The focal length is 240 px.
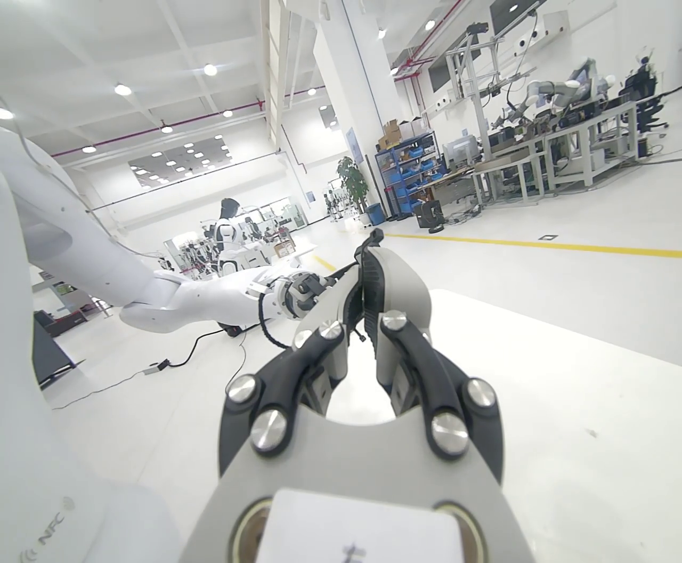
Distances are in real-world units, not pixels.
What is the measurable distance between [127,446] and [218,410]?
0.69 meters

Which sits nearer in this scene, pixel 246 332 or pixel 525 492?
pixel 525 492

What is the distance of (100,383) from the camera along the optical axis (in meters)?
2.85

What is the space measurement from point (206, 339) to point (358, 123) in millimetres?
4321

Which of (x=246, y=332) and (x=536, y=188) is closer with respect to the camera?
(x=246, y=332)

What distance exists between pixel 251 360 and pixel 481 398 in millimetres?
2486

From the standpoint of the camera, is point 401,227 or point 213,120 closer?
point 401,227

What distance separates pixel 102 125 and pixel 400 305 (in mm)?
8423

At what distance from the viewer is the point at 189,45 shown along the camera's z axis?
443.0 centimetres

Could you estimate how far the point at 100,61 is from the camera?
159.07 inches

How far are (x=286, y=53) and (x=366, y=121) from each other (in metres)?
2.17

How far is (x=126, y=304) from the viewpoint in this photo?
426 mm

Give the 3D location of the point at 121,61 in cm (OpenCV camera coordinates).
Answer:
(-427.0, -358.5, 419.6)

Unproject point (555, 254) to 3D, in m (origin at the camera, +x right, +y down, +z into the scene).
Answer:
(1.599, -0.077, 1.951)

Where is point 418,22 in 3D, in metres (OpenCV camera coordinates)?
(1.269, -5.356, 5.293)

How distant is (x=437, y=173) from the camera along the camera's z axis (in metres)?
4.49

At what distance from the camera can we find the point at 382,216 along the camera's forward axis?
17.559 ft

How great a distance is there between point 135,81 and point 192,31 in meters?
1.57

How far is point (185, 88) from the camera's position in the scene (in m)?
5.26

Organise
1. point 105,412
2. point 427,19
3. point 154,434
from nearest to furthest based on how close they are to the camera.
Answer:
1. point 154,434
2. point 105,412
3. point 427,19

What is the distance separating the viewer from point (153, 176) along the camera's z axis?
6.36 m

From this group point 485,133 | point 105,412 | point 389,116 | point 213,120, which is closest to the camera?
point 105,412

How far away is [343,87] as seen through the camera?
13.932 ft
